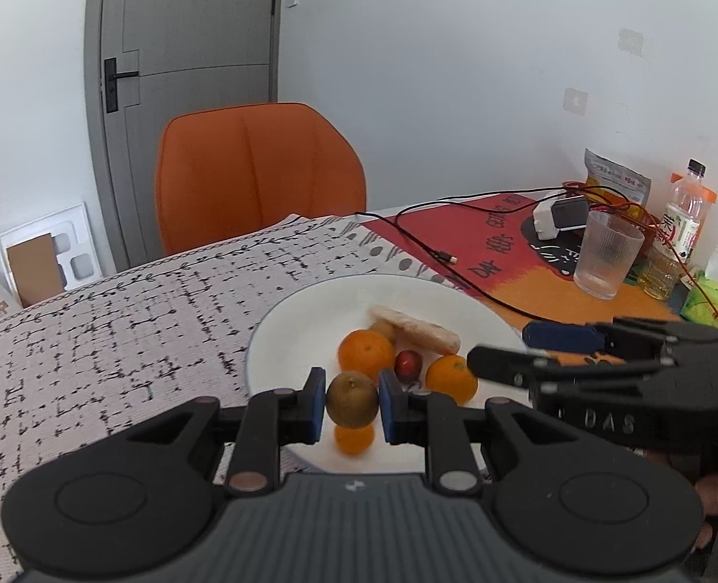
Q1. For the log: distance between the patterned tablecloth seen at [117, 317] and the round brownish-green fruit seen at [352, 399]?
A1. 29.6 cm

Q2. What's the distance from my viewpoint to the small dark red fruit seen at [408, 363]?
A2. 25.2 cm

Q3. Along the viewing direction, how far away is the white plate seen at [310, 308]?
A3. 29.4 cm

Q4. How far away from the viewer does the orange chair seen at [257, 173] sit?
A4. 71.9 cm

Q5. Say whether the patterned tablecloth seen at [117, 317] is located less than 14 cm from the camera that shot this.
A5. no

